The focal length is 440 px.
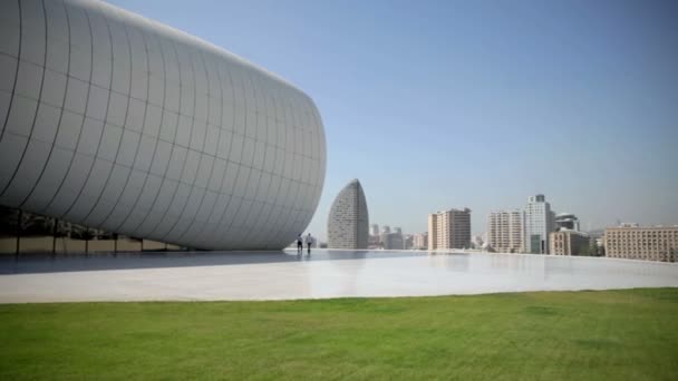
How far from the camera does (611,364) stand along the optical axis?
431 cm

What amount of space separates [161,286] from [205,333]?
5.12 m

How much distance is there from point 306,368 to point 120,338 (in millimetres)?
2359

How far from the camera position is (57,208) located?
73.9 ft

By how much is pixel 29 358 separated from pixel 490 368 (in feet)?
14.3

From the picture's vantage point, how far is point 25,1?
20141mm

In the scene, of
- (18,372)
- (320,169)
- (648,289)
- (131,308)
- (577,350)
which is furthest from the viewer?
(320,169)

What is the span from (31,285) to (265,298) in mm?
5194

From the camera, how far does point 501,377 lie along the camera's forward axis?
394 centimetres

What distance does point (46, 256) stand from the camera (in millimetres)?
21062

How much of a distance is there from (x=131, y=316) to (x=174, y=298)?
1.91 meters

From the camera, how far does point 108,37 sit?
74.7ft

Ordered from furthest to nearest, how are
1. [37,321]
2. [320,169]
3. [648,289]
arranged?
[320,169], [648,289], [37,321]

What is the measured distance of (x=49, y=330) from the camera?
5285mm

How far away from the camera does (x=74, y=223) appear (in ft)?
78.4

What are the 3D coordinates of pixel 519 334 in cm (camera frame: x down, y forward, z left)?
(180, 550, -224)

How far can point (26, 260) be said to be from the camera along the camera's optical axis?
59.3ft

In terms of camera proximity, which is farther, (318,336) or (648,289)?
(648,289)

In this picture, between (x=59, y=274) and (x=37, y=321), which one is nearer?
(x=37, y=321)

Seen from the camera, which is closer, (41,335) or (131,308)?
(41,335)

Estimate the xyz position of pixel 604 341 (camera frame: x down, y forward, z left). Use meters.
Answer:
(1.79, 5.22, -3.15)

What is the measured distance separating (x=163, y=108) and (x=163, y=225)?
698cm

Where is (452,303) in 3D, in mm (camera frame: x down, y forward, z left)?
(2031, 7922, -2031)
